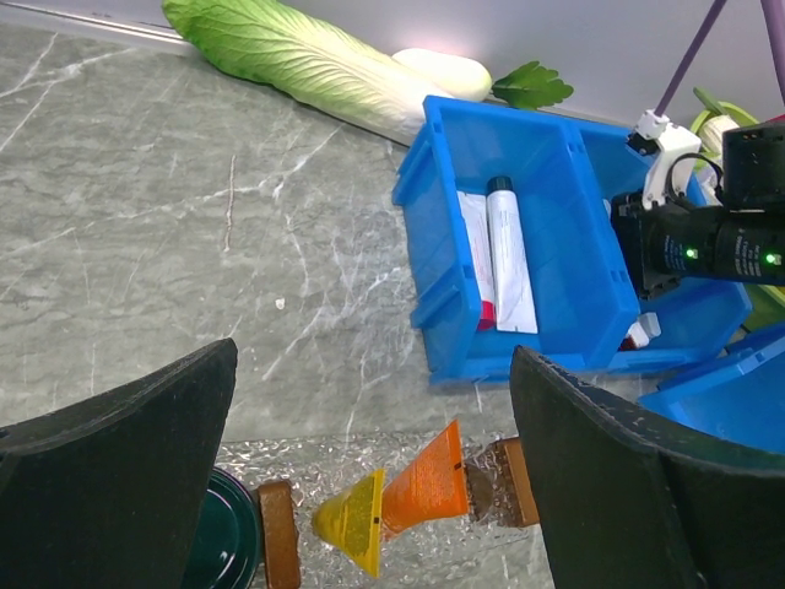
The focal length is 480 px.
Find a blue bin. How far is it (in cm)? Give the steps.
Location: (566, 165)
Opposite edges: (562, 118), (579, 371)
Size in the image = √((579 - 562)² + (371 - 118)²) = 254 px
Actual size ≈ 24.3 cm
Depth = focal length × actual size / size in the image = 480 × 24.3 / 254 = 45.9 cm
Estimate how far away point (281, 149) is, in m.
0.483
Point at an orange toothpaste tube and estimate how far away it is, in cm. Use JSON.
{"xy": [429, 491], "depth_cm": 26.0}
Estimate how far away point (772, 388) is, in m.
0.566
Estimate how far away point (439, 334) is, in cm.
41.0
